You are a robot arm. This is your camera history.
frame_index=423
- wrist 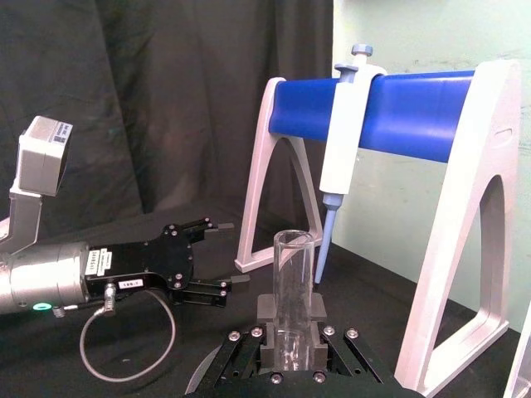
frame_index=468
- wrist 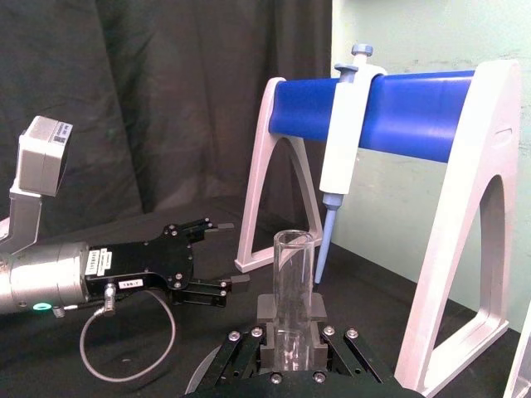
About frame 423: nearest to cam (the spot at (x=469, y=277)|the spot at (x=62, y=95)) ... The spot at (x=62, y=95).
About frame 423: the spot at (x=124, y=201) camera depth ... 72cm.
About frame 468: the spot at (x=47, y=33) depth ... 55cm.
